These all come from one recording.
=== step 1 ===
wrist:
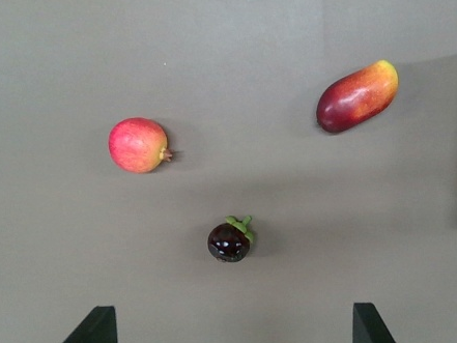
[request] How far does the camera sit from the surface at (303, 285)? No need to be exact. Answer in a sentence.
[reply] The distance between the lens and the surface at (303, 285) is 25 inches.
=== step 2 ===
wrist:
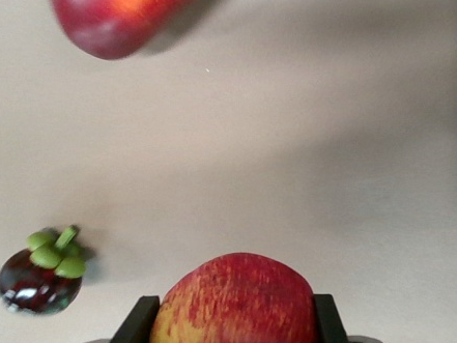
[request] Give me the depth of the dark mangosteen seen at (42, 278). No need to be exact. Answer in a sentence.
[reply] The range from the camera to the dark mangosteen seen at (42, 278) is 13 inches.
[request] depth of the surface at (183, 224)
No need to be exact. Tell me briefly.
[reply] The depth of the surface at (183, 224) is 12 inches.
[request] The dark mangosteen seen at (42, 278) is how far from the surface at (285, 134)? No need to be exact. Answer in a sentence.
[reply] Taking depth into account, the surface at (285, 134) and the dark mangosteen seen at (42, 278) are 9 inches apart.
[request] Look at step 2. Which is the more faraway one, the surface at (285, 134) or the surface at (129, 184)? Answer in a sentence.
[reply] Out of the surface at (285, 134) and the surface at (129, 184), the one further from the camera is the surface at (129, 184).
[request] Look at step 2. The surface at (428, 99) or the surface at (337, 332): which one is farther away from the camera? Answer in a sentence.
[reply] When the surface at (428, 99) and the surface at (337, 332) are compared by camera distance, the farther is the surface at (428, 99).
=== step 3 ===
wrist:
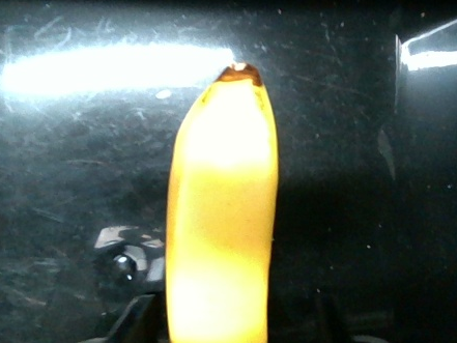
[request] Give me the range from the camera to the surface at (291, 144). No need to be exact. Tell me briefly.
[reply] The surface at (291, 144) is at a depth of 6 inches.
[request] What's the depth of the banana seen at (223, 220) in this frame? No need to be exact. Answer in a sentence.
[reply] The camera is separated from the banana seen at (223, 220) by 5 inches.
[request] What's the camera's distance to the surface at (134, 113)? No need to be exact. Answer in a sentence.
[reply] Along the camera's viewing axis, the surface at (134, 113) is 6 inches out.
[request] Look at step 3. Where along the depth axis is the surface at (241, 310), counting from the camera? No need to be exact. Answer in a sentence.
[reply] The camera sees the surface at (241, 310) at a depth of 5 inches.
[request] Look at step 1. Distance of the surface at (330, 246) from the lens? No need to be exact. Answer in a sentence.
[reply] The surface at (330, 246) has a depth from the camera of 24 inches.
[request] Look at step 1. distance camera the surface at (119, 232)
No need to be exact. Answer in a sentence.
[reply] Looking through the camera, the surface at (119, 232) is about 25 inches away.
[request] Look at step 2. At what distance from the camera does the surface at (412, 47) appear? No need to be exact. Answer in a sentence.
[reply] Seen from the camera, the surface at (412, 47) lies at a depth of 8 inches.
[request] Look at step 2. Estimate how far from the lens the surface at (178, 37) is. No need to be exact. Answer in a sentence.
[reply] Looking through the camera, the surface at (178, 37) is about 9 inches away.
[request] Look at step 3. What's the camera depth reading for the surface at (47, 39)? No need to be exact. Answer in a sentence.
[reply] Relative to the camera, the surface at (47, 39) sits at a depth of 6 inches.
